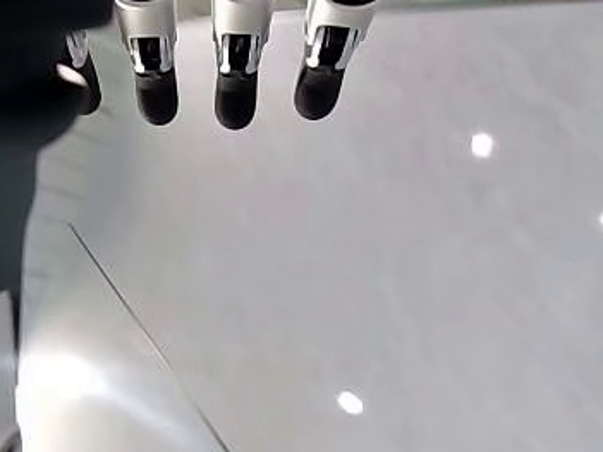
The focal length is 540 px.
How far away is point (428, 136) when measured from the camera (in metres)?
0.63

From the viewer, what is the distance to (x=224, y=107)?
0.17 meters

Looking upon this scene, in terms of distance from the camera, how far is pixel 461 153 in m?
0.61

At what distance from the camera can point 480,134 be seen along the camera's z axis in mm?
598

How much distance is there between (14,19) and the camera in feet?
0.16

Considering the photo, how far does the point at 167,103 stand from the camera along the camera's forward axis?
16.7 cm

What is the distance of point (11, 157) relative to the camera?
5.7 centimetres

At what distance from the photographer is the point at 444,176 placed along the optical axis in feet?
2.00
